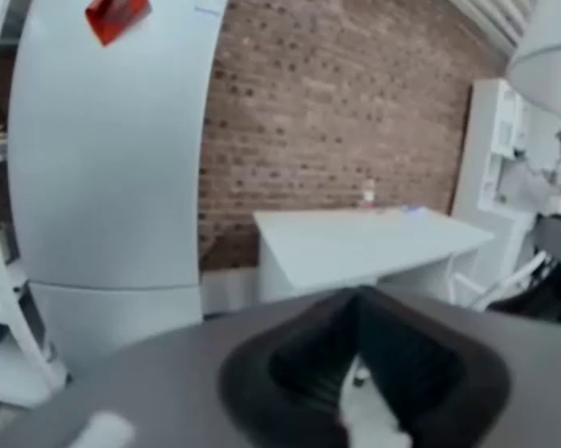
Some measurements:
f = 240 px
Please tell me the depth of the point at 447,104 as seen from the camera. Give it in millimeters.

Estimated at 1426 millimeters.

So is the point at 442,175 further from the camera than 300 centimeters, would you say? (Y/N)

N

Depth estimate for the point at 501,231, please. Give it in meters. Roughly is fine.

Estimated at 1.38 meters.

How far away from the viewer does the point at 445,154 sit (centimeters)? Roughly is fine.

Maybe 161 centimeters.

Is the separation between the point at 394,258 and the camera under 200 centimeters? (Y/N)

Y

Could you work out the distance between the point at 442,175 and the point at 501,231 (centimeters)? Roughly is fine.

Around 68 centimeters, point to point.

